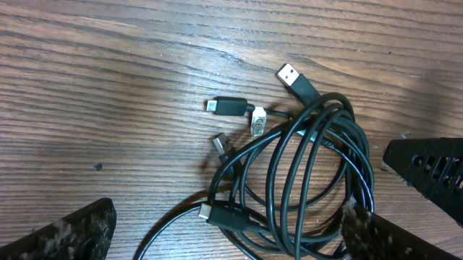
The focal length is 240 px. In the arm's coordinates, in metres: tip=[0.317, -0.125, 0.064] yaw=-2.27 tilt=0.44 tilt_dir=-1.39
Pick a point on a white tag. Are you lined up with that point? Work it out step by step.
White tag: at (258, 120)
Going straight down, the gripper lands at: (200, 165)
Gap right in the image ≈ 0.040 m
Gap up in the image ≈ 0.031 m
Image right, in the arm's axes = (cos(yaw), sin(yaw)) = (cos(-2.27), sin(-2.27)) = (-0.644, -0.765)
Image up, in the arm's axes = (-sin(yaw), cos(yaw)) = (0.765, -0.644)
Move = gap right × image right + gap up × image up = 0.040 × (-0.644, -0.765) + 0.031 × (0.765, -0.644) = (-0.002, -0.051) m
New position = tip + move = (0.317, -0.125) + (-0.002, -0.051) = (0.315, -0.176) m
Length of the move = √((-0.002)² + (-0.051)²) = 0.051 m
Lined up (within 0.02 m)? 0.051 ≥ 0.02, so no
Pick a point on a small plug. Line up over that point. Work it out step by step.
Small plug: at (228, 107)
Going straight down, the gripper lands at: (200, 165)
Gap right in the image ≈ 0.018 m
Gap up in the image ≈ 0.041 m
Image right, in the arm's axes = (cos(yaw), sin(yaw)) = (cos(-2.27), sin(-2.27)) = (-0.644, -0.765)
Image up, in the arm's axes = (-sin(yaw), cos(yaw)) = (0.765, -0.644)
Move = gap right × image right + gap up × image up = 0.018 × (-0.644, -0.765) + 0.041 × (0.765, -0.644) = (0.020, -0.040) m
New position = tip + move = (0.317, -0.125) + (0.020, -0.040) = (0.337, -0.165) m
Length of the move = √(0.020² + (-0.040)²) = 0.045 m
Lined up already (within 0.02 m)? 0.045 ≥ 0.02, so no
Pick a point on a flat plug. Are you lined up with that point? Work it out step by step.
Flat plug: at (296, 78)
Going straight down, the gripper lands at: (200, 165)
Gap right in the image ≈ 0.069 m
Gap up in the image ≈ 0.063 m
Image right, in the arm's axes = (cos(yaw), sin(yaw)) = (cos(-2.27), sin(-2.27)) = (-0.644, -0.765)
Image up, in the arm's axes = (-sin(yaw), cos(yaw)) = (0.765, -0.644)
Move = gap right × image right + gap up × image up = 0.069 × (-0.644, -0.765) + 0.063 × (0.765, -0.644) = (0.004, -0.093) m
New position = tip + move = (0.317, -0.125) + (0.004, -0.093) = (0.321, -0.218) m
Length of the move = √(0.004² + (-0.093)²) = 0.093 m
Lined up (within 0.02 m)? 0.093 ≥ 0.02, so no
